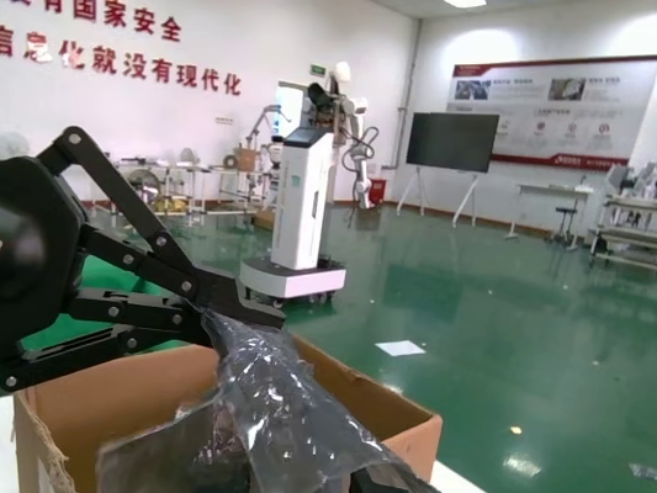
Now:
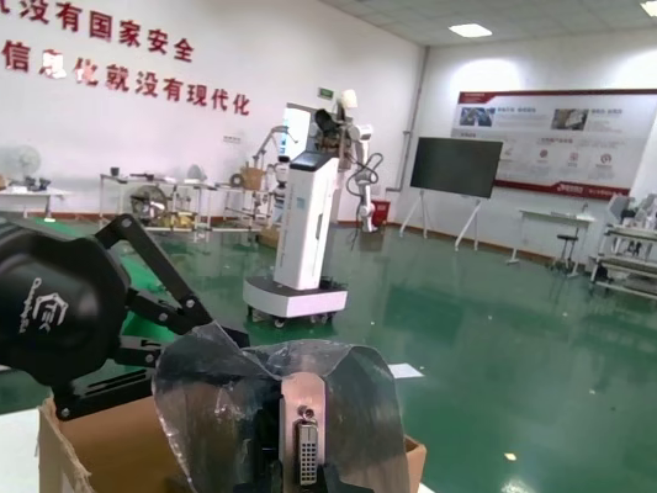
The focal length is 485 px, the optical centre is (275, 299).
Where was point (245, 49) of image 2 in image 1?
[234, 27]
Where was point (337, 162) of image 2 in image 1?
[331, 137]
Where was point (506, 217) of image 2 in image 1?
[503, 191]
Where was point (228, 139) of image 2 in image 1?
[220, 121]
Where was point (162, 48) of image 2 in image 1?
[149, 28]
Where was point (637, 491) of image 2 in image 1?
[645, 459]
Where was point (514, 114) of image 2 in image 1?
[510, 85]
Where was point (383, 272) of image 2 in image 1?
[381, 251]
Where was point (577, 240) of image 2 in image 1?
[576, 213]
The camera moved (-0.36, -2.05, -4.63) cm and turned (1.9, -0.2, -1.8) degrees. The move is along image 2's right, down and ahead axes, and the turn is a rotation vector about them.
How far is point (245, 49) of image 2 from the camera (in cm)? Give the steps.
Match in image 1: (234, 27)
Lens distortion: small
Without the rotation = (234, 27) rotated by (-1.9, 0.2, 1.8) degrees = (245, 47)
Parallax in y = 47 - 49 = -2 px, too small to triangulate
Depth ≈ 673.7 cm
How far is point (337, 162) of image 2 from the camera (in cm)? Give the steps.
Match in image 1: (331, 137)
Lens distortion: small
Without the rotation = (331, 137) rotated by (-1.9, 0.2, 1.8) degrees = (337, 156)
Parallax in y = 156 - 162 = -6 px, too small to triangulate
Depth ≈ 329.3 cm
